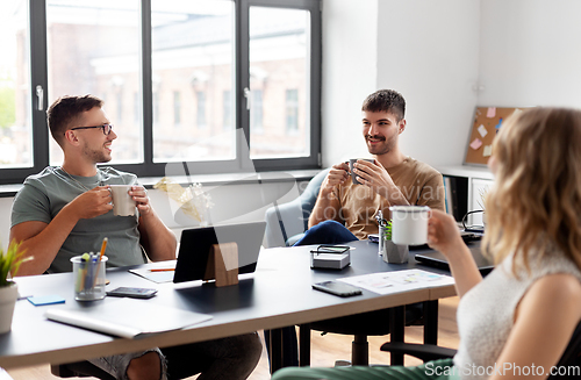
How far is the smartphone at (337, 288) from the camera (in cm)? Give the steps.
Edges: (315, 283), (361, 294)
Actual size across the view: about 12.5 cm
Size in the image = sqrt((361 - 315)^2 + (294 - 283)^2) = 47 px
Focal length: about 620 px
Depth = focal length * actual size / size in the image = 620 * 12.5 / 47 = 164.9 cm
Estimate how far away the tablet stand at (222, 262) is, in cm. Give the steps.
Edges: (220, 243), (220, 287)
Actual size across the view: about 12.0 cm
Size in the image = 287 - 243 = 44 px
Depth = focal length * actual size / size in the image = 620 * 12.0 / 44 = 169.1 cm
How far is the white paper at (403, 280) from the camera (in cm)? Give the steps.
Edges: (339, 280), (453, 283)
Actual size across the view: about 32.6 cm
Size in the image = sqrt((453 - 339)^2 + (283 - 280)^2) = 114 px
Depth = focal length * actual size / size in the image = 620 * 32.6 / 114 = 177.3 cm
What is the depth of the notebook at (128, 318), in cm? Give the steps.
Edges: (45, 313), (211, 317)
Actual size across the view: about 37.5 cm
Size in the image = sqrt((211 - 45)^2 + (317 - 313)^2) = 166 px
Depth = focal length * actual size / size in the image = 620 * 37.5 / 166 = 140.1 cm
